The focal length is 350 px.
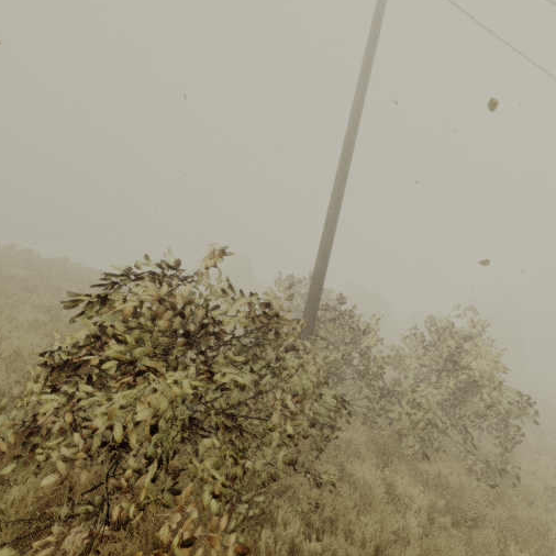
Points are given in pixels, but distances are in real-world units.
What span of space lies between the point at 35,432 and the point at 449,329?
6.82 metres

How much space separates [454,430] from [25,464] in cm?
858

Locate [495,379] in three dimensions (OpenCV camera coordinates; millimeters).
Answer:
(4047, 1894, 6330)

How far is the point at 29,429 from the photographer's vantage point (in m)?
3.50

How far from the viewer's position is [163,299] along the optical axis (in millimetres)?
3499

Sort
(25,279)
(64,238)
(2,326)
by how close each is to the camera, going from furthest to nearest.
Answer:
(64,238) → (25,279) → (2,326)

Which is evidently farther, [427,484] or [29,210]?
[29,210]

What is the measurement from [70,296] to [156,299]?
2.34 feet

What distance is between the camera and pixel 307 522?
429 centimetres

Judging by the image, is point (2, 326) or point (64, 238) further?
point (64, 238)

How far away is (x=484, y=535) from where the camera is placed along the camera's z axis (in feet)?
15.3

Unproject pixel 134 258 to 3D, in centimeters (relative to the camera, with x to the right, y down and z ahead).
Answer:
(-1231, -162, 3101)

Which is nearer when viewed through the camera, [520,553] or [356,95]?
[520,553]

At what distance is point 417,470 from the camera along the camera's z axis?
5.86m

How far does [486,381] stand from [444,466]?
1.79 m

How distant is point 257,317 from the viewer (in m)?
3.71

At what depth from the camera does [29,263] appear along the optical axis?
14011 mm

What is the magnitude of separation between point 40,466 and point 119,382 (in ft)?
4.18

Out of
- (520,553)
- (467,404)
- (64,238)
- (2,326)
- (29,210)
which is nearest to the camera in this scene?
(520,553)

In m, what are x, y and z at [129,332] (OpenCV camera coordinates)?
(-1.41, 0.52, 3.42)

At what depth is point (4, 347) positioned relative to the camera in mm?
5854

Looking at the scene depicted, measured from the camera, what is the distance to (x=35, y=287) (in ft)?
34.3
